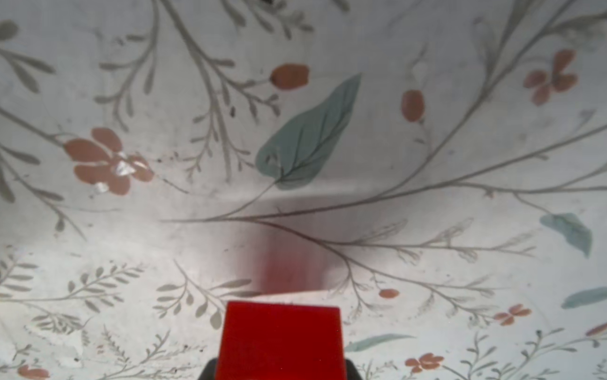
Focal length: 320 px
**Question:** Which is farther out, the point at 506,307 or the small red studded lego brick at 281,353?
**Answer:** The point at 506,307

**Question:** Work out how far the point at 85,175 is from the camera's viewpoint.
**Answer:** 7.8 centimetres

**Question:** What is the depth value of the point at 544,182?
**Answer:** 10.0 centimetres

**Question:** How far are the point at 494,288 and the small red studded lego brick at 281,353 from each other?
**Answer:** 9.4 centimetres

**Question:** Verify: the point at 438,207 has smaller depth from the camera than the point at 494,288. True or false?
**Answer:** True

